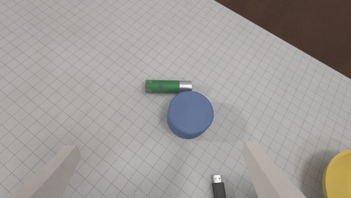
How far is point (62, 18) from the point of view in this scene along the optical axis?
0.234 metres

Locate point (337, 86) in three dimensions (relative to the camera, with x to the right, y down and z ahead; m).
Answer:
(0.207, -0.016, 0.236)

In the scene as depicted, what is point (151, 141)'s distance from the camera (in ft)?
0.611

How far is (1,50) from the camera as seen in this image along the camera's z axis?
0.209m

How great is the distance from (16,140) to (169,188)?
0.494 ft

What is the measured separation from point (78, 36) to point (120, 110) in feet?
0.367

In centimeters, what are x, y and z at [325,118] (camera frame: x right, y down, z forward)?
(17.5, 2.3, 21.6)

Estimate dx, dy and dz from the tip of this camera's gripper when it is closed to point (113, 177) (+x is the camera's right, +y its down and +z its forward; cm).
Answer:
(-4.8, 4.3, 6.1)

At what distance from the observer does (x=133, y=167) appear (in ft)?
0.574

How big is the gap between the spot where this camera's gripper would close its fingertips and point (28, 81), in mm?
179

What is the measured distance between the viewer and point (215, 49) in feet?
0.787

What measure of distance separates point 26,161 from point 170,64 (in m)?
0.173

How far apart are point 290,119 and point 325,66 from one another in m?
0.101

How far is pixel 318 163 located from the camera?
7.66 inches

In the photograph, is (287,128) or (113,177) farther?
(287,128)

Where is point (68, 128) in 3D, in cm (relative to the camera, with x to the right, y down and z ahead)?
(-10.6, 2.9, 18.3)

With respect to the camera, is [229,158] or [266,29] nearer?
[229,158]

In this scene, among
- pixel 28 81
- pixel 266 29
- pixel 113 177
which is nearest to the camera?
pixel 113 177

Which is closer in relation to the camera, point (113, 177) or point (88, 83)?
point (113, 177)

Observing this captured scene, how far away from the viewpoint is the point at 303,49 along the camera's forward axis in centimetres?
55.1

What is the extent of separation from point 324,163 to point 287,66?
0.398 feet

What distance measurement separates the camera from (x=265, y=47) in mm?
249

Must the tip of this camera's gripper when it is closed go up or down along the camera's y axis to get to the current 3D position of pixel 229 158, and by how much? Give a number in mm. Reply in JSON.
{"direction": "down", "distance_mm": 31}

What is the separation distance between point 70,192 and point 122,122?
7.5 cm

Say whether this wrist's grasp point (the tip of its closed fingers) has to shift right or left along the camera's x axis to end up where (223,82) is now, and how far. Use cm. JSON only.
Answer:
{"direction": "right", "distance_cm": 6.7}

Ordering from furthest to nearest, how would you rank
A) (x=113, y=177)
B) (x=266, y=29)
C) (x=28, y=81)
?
(x=266, y=29)
(x=28, y=81)
(x=113, y=177)

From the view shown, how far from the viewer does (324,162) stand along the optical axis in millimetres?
195
